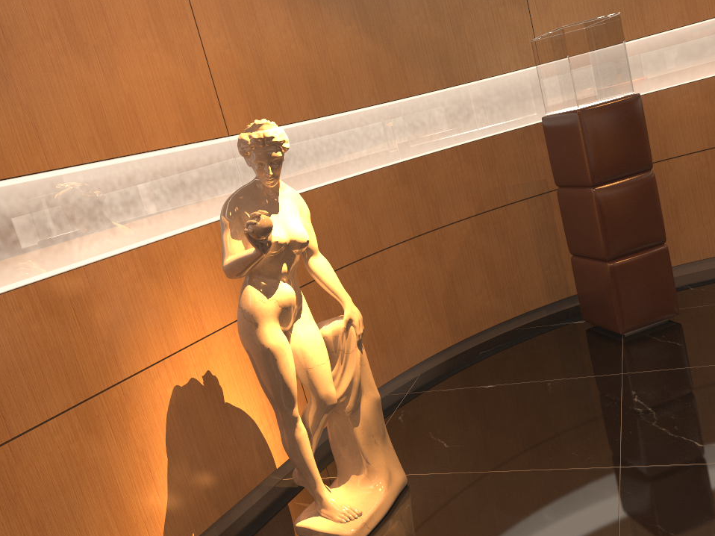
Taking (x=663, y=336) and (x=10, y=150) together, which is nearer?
(x=10, y=150)

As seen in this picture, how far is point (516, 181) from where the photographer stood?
4864mm

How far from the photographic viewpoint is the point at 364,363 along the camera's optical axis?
3050 mm

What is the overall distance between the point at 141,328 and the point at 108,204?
0.56 meters

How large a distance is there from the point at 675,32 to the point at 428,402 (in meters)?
3.25

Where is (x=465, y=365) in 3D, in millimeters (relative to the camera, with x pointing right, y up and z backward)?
(744, -671, -4559)

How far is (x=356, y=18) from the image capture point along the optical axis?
4.23 m

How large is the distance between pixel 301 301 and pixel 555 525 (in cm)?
139

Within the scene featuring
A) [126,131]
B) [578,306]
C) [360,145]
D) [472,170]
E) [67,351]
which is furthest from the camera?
[578,306]

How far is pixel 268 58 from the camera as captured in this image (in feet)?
12.4

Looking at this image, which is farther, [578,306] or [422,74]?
[578,306]

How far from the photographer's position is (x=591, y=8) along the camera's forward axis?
4.79 meters

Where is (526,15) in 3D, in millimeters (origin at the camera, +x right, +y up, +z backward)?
(1214, 1815, -4736)

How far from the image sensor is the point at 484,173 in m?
4.77

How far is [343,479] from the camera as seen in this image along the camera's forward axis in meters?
3.17

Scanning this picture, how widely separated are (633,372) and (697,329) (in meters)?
0.68

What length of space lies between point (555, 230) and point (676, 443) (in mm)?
2305

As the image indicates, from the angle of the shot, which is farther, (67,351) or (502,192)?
(502,192)

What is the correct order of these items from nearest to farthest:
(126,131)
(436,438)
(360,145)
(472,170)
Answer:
(126,131) → (436,438) → (360,145) → (472,170)

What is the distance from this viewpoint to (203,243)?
3.28m

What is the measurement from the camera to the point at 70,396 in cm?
263

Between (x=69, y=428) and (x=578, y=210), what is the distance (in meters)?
3.23

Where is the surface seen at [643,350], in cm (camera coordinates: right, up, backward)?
(175, -50, -403)
